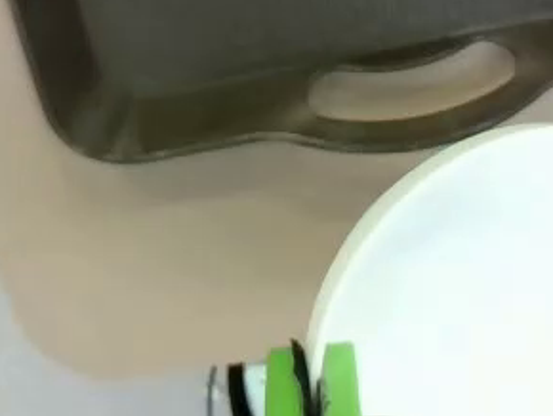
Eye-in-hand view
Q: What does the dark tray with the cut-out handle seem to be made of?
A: Dark metal, apparently
Q: In the actual world, the point at x=355, y=54 is how far from the cream-white bowl @ x=515, y=304? No need to be exact.
A: The distance of the point at x=355, y=54 from the cream-white bowl @ x=515, y=304 is about 140 millimetres.
Q: Range to the cream-white bowl @ x=515, y=304? No need to be exact.
A: In camera coordinates, the cream-white bowl @ x=515, y=304 has a depth of 159 millimetres.
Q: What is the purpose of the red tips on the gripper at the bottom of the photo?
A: The tips are green, not red.
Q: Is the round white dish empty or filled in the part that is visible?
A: The visible part of the round white dish appears to be empty.
